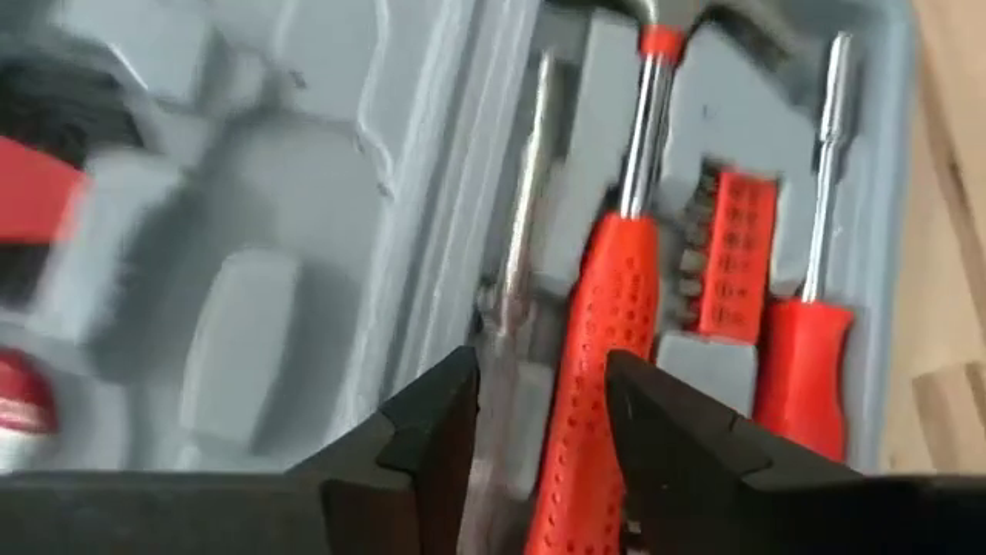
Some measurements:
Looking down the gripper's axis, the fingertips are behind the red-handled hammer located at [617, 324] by 17mm.
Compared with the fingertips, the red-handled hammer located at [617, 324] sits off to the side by 20mm right.
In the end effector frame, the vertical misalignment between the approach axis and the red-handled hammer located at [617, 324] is 3mm up.
